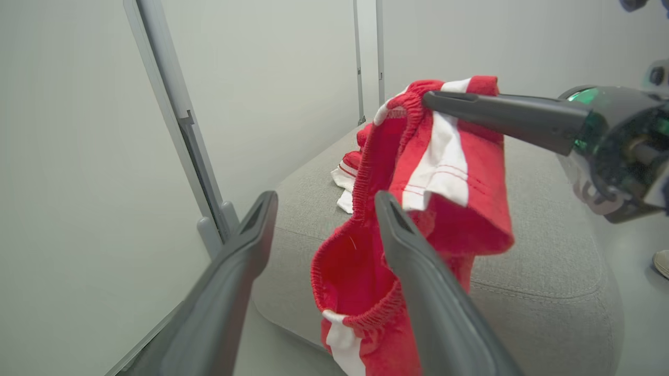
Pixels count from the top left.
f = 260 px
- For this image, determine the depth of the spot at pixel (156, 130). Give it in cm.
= 53.2
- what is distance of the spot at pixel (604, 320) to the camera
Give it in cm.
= 24.0
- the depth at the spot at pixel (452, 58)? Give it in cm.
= 115.7
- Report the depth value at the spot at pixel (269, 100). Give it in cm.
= 83.8
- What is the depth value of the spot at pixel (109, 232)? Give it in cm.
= 47.2
